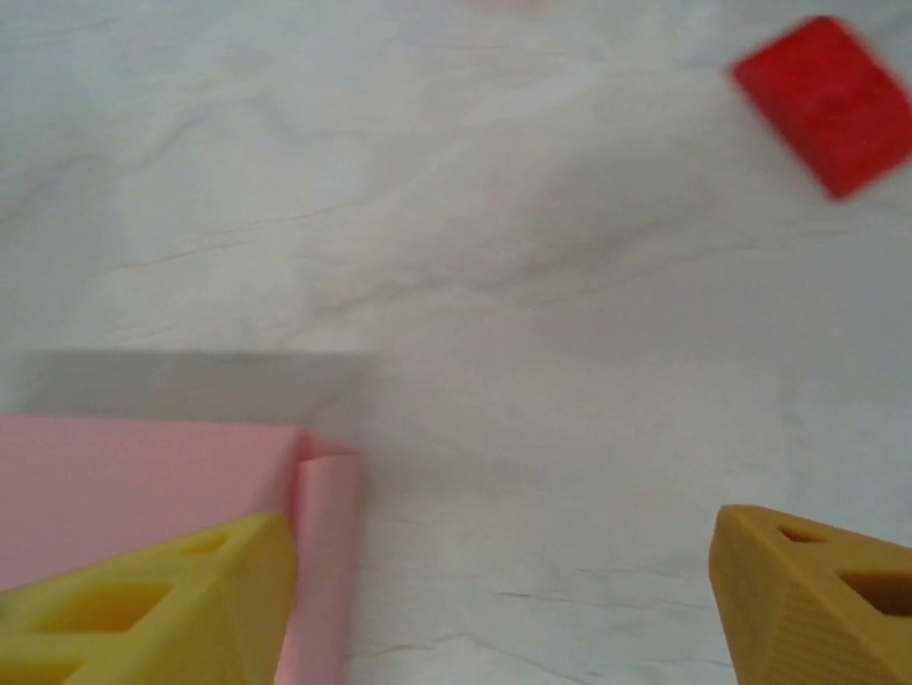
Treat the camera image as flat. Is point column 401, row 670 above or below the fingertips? In the camera image, point column 401, row 670 is below the fingertips.
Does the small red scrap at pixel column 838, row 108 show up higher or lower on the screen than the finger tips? In the shot, the small red scrap at pixel column 838, row 108 appears higher than the finger tips.
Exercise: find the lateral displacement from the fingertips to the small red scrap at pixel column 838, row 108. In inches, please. Looks like 4.3 in to the right.
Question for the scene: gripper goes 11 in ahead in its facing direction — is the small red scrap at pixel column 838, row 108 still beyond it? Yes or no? No.
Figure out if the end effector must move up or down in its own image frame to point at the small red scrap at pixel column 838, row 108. Up, in the image.
